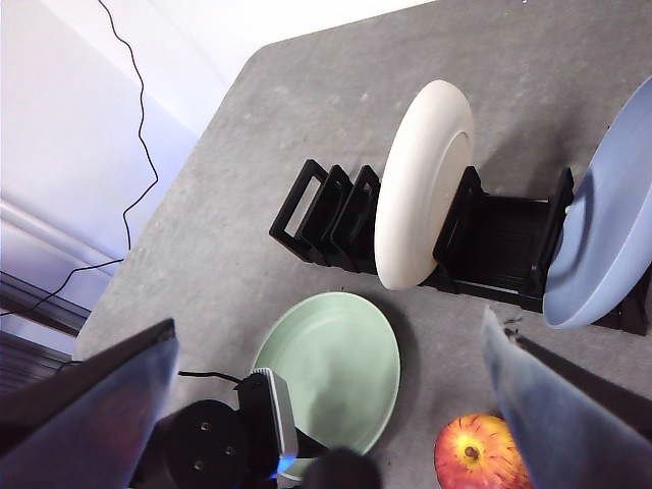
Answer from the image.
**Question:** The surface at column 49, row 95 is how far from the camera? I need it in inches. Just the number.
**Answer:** 48

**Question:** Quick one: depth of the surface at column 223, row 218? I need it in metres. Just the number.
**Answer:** 0.81

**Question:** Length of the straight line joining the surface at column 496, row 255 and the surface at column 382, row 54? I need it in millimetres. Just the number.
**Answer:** 460

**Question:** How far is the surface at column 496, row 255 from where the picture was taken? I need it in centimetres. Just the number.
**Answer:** 48

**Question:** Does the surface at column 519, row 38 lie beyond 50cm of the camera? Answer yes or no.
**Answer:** Yes.

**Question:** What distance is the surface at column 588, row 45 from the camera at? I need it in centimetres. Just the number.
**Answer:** 55

